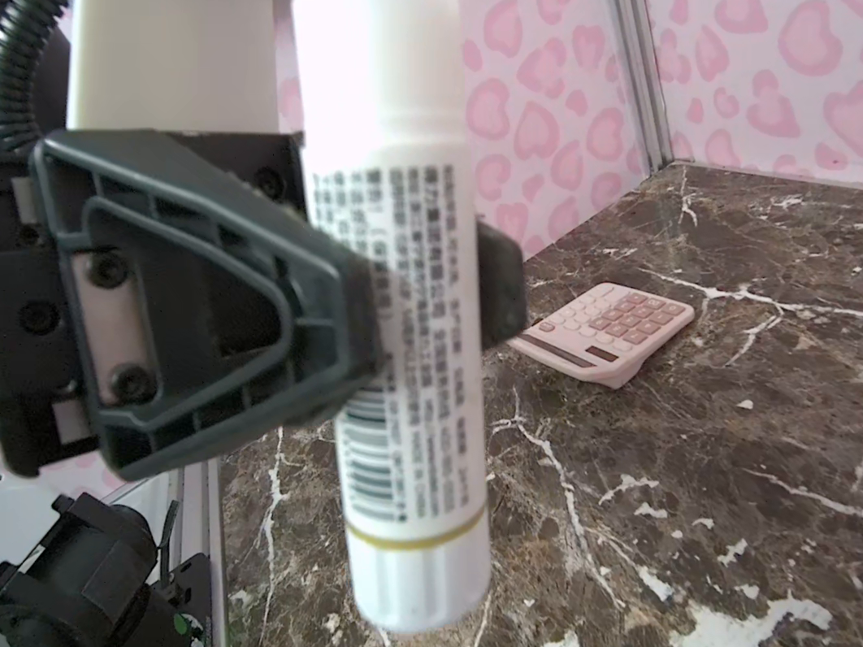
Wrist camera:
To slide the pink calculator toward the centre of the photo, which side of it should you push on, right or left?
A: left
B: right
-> B
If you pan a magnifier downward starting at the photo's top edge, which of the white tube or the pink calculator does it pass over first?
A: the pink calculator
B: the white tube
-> B
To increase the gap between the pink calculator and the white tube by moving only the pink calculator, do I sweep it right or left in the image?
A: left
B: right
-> B
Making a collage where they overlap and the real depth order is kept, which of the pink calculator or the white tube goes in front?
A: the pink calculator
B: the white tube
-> B
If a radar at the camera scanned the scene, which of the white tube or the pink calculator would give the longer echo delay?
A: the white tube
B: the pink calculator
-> B
